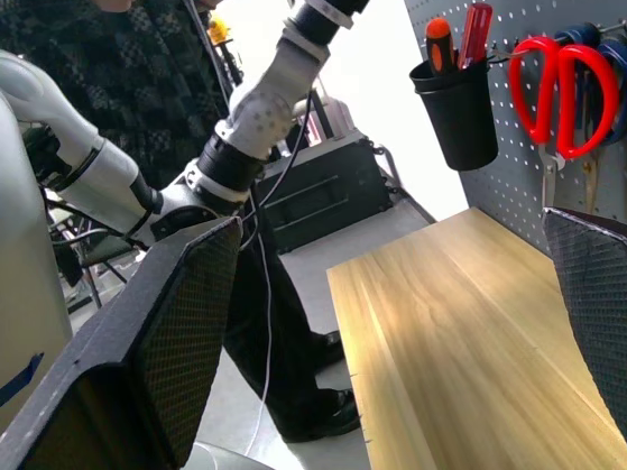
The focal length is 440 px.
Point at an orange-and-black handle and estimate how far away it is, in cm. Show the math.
Location: (440, 43)
Opposite edges: (436, 18), (445, 74)
Apparent span = √((445 − 436)² + (74 − 18)²) = 57 px
Physical span ≈ 5.5 cm
Depth = focal length × physical span ÷ apparent span = 440 × 5.5 ÷ 57 = 42.5 cm
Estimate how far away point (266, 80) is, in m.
0.384
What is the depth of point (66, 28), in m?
0.802
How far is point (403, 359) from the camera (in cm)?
50.4
